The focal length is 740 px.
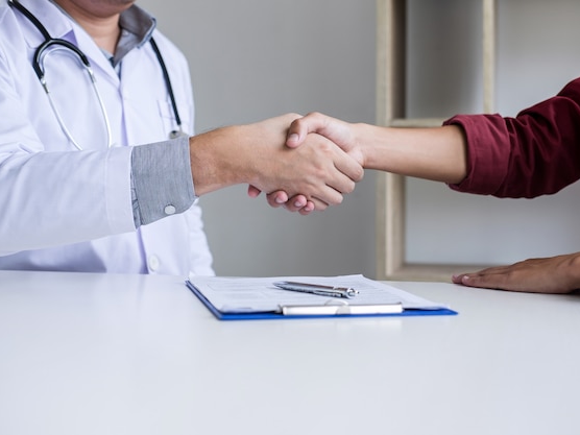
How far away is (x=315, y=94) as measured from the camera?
8.28ft

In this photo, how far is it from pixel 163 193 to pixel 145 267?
1.50 feet

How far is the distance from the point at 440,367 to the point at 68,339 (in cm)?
36

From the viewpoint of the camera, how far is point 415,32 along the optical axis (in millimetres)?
2364

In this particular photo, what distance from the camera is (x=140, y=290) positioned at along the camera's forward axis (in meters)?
1.10

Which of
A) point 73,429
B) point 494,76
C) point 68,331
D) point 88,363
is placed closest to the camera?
point 73,429

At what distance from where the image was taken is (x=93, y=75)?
1.65 m

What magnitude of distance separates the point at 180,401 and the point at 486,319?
461 mm

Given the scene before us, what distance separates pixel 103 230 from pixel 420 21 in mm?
1451

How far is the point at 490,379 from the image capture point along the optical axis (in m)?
0.57

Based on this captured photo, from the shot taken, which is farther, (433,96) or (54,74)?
(433,96)

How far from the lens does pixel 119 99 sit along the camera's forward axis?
175 centimetres

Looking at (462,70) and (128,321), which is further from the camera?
(462,70)

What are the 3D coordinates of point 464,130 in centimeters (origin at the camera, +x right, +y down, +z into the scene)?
(35, -17, 146)

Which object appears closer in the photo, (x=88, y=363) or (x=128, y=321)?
(x=88, y=363)

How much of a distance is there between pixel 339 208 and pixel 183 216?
2.70ft

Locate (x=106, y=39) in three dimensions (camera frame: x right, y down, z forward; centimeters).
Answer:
(-46, -44, 186)

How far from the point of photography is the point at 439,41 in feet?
7.71

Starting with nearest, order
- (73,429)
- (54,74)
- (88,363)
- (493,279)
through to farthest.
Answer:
(73,429), (88,363), (493,279), (54,74)

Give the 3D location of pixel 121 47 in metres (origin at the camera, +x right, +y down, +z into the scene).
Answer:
(-0.42, -0.42, 1.84)

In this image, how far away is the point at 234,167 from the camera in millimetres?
1365

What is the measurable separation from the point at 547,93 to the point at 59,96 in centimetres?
144

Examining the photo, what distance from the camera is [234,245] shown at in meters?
2.68
